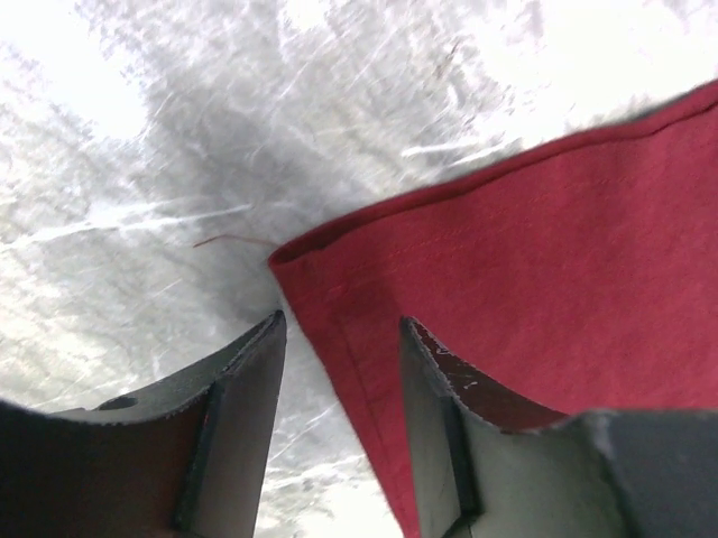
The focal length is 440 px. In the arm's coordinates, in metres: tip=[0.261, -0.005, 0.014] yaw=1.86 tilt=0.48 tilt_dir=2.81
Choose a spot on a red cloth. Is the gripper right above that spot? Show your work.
Red cloth: at (559, 266)
Spot straight below the gripper: (336, 317)
Error right in the image ≈ 0.088 m
Error up in the image ≈ 0.008 m
Image right, in the arm's axes = (cos(yaw), sin(yaw)) = (cos(1.86), sin(1.86)) = (-0.285, 0.958)
Image up, in the arm's axes = (-sin(yaw), cos(yaw)) = (-0.958, -0.285)
Move = error right · image right + error up · image up = 0.088 · (-0.285, 0.958) + 0.008 · (-0.958, -0.285) = (-0.033, 0.082) m
Goal = tip + move = (0.261, -0.005) + (-0.033, 0.082) = (0.228, 0.077) m
Distance to move = √((-0.033)² + 0.082²) = 0.088 m
Lined up (within 0.02 m)? 0.088 ≥ 0.02, so no
